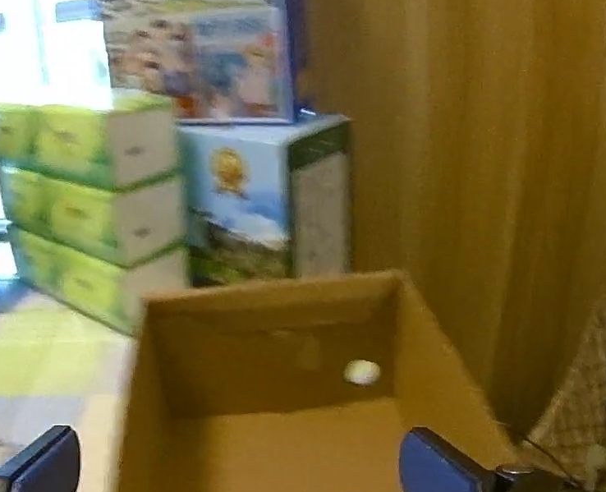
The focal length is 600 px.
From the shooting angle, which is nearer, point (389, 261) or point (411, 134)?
point (411, 134)

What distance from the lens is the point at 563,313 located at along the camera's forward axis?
962 millimetres

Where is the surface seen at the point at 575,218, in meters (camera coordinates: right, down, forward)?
(0.425, -0.047, 0.894)

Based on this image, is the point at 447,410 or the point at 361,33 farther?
the point at 361,33

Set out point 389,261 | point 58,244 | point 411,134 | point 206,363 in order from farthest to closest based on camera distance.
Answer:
point 389,261, point 411,134, point 58,244, point 206,363

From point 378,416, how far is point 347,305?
109 mm

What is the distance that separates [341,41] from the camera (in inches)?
28.85

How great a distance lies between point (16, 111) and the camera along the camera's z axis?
0.635 metres

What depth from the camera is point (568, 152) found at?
84.6cm

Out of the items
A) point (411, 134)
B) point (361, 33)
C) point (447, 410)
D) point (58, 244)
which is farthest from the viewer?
point (411, 134)

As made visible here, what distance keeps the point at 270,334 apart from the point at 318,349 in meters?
0.044

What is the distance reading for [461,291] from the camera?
2.977 ft

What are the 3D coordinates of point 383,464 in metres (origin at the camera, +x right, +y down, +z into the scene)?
(0.068, 0.176, 0.477)

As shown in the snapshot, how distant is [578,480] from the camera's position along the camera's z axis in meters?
0.798

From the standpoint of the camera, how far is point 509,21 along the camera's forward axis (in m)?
0.753

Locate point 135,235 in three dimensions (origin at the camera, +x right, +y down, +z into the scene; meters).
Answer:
(-0.171, -0.012, 0.618)

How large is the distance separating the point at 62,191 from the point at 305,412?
348 millimetres

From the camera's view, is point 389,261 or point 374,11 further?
point 389,261

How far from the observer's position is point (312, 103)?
71.9 cm

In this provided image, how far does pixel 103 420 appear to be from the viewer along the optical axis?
1.735ft

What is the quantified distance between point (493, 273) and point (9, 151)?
69.7 centimetres

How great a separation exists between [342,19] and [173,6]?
0.214 meters

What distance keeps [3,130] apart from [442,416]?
580mm
